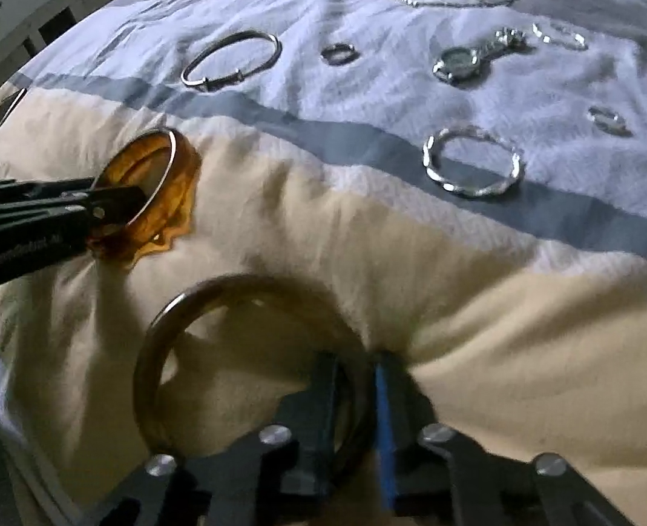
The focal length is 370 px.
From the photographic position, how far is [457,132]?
0.139m

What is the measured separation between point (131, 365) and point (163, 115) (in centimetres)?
14.5

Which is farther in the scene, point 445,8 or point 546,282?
point 445,8

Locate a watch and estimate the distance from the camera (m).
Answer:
[461, 63], 0.165 m

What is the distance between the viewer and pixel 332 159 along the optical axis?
0.465 feet

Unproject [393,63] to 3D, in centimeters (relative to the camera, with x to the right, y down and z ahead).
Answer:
(3.5, -10.6, 17.4)

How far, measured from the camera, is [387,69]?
172 millimetres

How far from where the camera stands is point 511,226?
11.0 centimetres

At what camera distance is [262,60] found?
0.202 meters

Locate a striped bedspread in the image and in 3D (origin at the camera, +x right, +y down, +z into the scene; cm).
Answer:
(543, 342), at (6.0, 2.2, 8.7)

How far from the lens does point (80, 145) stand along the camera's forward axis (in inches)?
8.12

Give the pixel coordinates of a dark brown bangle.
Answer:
(167, 331)

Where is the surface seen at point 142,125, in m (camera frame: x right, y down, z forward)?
(-0.109, -0.081, 0.192)

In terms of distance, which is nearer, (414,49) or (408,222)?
(408,222)

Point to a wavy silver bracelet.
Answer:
(474,160)

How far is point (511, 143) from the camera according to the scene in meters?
0.130

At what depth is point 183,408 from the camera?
0.107m

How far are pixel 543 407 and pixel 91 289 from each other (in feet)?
0.555

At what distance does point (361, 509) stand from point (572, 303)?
8.4 centimetres

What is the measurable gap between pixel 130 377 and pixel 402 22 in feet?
0.800

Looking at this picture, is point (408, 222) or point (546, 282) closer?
point (546, 282)

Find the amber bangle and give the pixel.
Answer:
(179, 173)

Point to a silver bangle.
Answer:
[232, 58]
